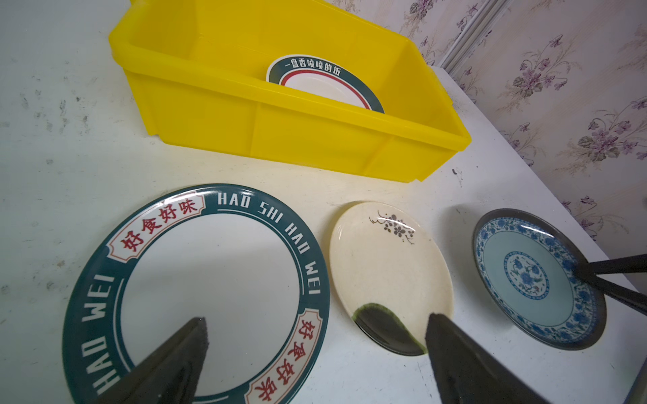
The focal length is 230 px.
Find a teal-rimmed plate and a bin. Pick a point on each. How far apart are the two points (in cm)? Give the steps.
Teal-rimmed plate: at (210, 279), depth ≈ 18.9 cm
Bin: at (280, 129), depth ≈ 23.5 cm
Offset across the image ≈ 14.0 cm
Depth offset = 23.5 − 18.9 = 4.6 cm
Straight-line distance = √(offset across the image² + depth offset²) = √(14.0² + 4.6²) = 14.7 cm
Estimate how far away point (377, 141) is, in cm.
26.1
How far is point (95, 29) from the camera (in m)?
0.292
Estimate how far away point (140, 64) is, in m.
0.167
